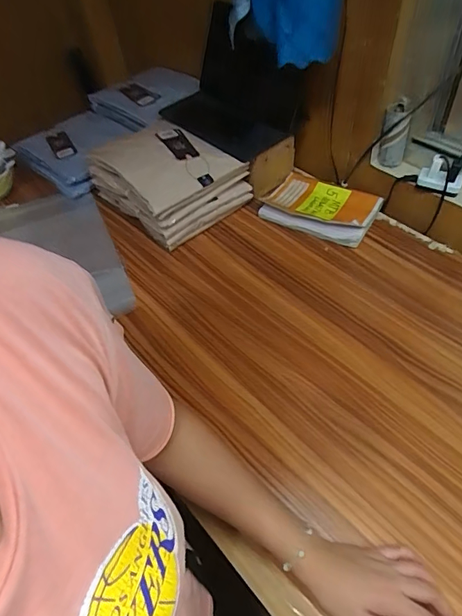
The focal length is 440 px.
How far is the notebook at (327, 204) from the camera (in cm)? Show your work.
Opposite edges: (264, 197), (368, 230)
Physical size ≈ 21.4 cm
Size in pixels = √((368 − 264)² + (230 − 197)²) = 109 px
Distance from the camera = focal length × physical size ÷ size in pixels = 440 × 21.4 ÷ 109 = 86.4 cm
